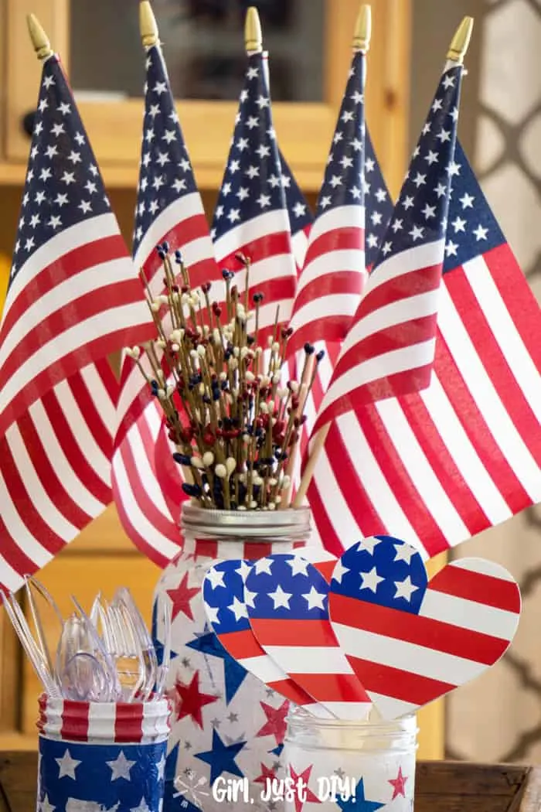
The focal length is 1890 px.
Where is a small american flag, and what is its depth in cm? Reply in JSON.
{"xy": [194, 240], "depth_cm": 110.6}
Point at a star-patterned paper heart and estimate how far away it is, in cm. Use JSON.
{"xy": [420, 622], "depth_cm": 84.7}
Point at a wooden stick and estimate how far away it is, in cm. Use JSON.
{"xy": [311, 465], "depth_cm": 101.6}
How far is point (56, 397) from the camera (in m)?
1.17
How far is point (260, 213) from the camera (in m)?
1.13
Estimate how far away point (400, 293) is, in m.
1.03
